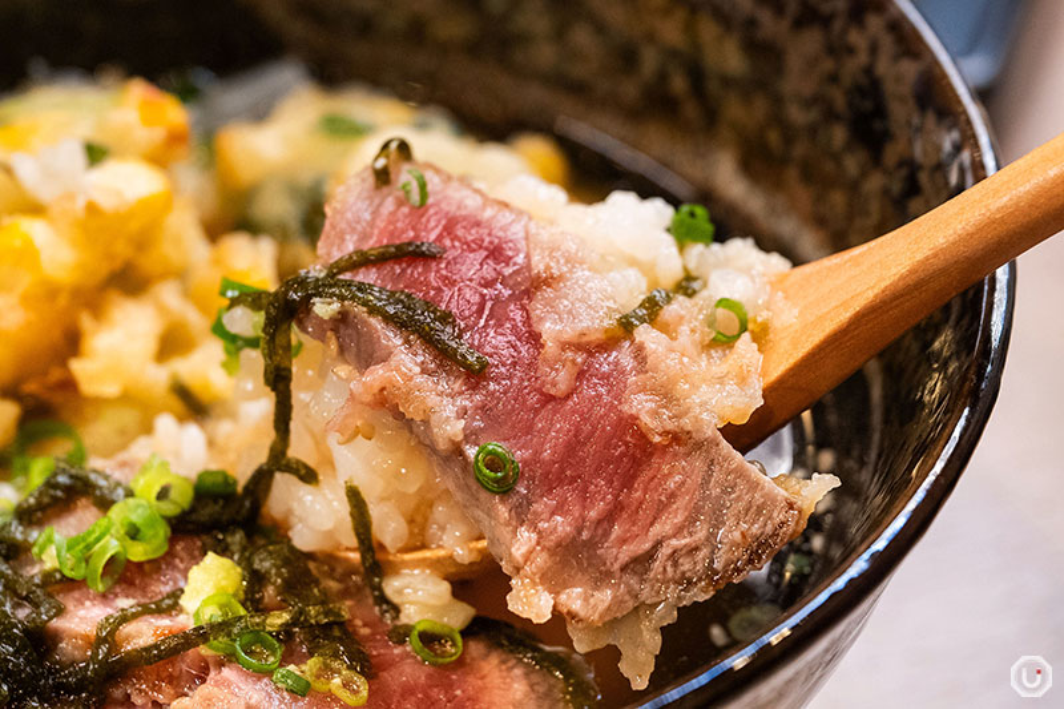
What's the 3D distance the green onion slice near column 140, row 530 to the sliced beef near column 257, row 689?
Roughly 2.5 cm

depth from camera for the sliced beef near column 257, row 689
Roughly 14.6 cm

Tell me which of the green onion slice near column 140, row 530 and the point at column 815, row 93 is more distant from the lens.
The point at column 815, row 93

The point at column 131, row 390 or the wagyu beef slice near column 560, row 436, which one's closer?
The wagyu beef slice near column 560, row 436

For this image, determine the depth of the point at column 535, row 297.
Roughly 14.9 cm

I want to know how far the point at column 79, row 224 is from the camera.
Roughly 19.2 cm

